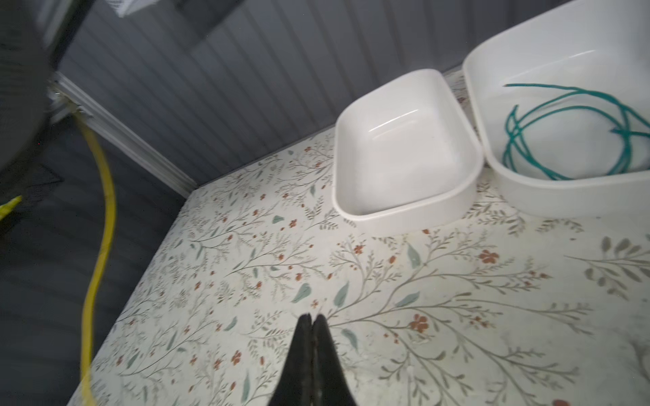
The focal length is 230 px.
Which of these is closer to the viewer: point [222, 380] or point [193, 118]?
point [222, 380]

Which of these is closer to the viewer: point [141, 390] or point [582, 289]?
point [582, 289]

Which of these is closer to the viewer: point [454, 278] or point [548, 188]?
point [548, 188]

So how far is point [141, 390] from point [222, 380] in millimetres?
188

